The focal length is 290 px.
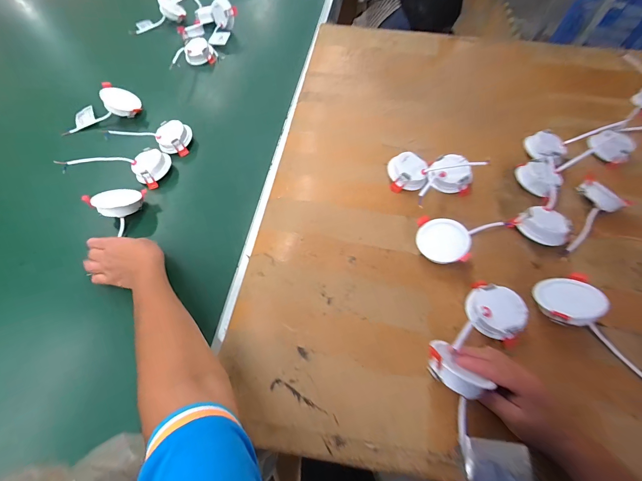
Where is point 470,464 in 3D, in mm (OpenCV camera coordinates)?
(155, 234, 298)

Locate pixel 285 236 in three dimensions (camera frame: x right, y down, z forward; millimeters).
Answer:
(-57, -5, 458)

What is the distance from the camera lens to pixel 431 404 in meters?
0.34

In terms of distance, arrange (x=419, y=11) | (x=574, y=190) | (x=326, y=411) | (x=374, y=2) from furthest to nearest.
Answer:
(x=374, y=2), (x=419, y=11), (x=574, y=190), (x=326, y=411)

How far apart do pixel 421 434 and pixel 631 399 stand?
0.28 metres

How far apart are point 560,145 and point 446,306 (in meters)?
0.39

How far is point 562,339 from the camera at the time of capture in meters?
0.40

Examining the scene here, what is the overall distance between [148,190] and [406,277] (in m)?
0.49

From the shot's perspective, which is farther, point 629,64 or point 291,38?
point 291,38

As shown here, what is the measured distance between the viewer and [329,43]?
28.40 inches

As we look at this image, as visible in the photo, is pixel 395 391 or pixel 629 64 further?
pixel 629 64

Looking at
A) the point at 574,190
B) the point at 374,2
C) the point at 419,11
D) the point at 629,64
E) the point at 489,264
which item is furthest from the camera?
the point at 374,2

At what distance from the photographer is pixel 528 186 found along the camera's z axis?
1.627ft

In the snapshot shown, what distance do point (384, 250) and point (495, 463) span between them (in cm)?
27.9

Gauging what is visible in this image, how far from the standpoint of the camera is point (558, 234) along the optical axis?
440mm

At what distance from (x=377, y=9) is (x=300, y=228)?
1.03 meters

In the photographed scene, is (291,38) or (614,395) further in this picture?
(291,38)

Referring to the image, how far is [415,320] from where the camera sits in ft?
1.32

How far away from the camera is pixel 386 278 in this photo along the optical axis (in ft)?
1.40

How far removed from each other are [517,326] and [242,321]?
36.1cm

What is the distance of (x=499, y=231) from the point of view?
464 mm

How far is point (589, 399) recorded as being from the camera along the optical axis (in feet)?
1.21

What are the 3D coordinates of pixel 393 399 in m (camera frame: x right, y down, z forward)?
(0.089, 0.194, 0.350)
